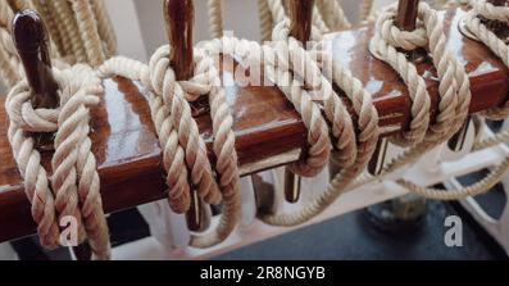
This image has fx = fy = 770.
1. Give me the direct distance from the spot at pixel (357, 51) to the dark wooden belaying pin at (39, 78).
About 51.2cm.
2. Estimate depth: the dark wooden belaying pin at (39, 78).
About 100.9cm.
3. More than 200cm between the camera and the spot at pixel (357, 51)?
Nope.
4. From where this photo was taken, how far away is the spot at pixel (301, 27)?
About 116.9cm.
5. Say the depth of the spot at pixel (464, 39).
About 128.5cm.
6. Between the spot at pixel (464, 39) and the spot at pixel (272, 58), what's the distance?
About 34.2cm.
7. Is the spot at pixel (272, 58) more distant from the camera than 54cm?
Yep.
